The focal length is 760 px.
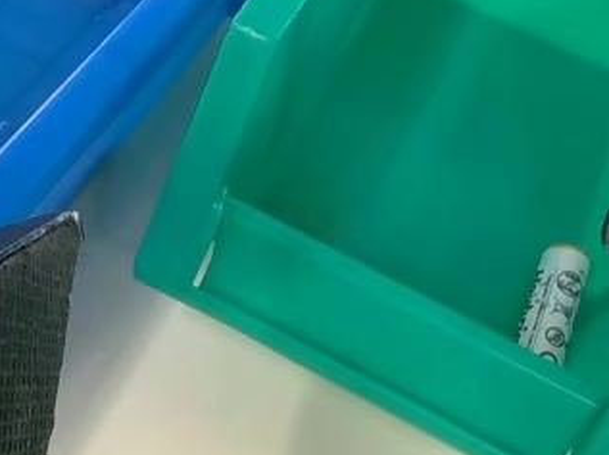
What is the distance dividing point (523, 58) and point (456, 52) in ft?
0.084

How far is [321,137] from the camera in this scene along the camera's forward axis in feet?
0.819

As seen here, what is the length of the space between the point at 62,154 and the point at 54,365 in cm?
7.9

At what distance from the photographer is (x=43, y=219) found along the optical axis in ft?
0.299

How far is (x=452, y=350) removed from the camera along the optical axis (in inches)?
7.23

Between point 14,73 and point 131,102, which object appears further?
point 14,73

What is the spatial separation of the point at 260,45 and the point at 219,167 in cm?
3.1

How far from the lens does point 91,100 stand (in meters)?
0.164

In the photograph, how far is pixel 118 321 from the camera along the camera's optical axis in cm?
20.6

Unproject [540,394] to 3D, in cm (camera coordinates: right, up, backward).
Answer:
(5.4, -3.8, -18.2)

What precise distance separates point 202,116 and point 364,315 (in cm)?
6.1

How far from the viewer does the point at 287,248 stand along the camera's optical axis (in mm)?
182

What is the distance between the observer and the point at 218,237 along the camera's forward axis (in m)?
0.187

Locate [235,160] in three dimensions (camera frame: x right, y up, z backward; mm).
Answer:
(-17, 16, -183)

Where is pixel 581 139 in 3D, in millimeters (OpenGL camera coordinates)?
(96, 31, -273)

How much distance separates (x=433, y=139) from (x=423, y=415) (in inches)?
3.98

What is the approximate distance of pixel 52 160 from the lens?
6.11 inches

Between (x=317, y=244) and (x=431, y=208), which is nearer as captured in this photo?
(x=317, y=244)

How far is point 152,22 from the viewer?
0.584 feet

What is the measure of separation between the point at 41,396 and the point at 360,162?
0.584 feet

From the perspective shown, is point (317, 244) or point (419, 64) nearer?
point (317, 244)
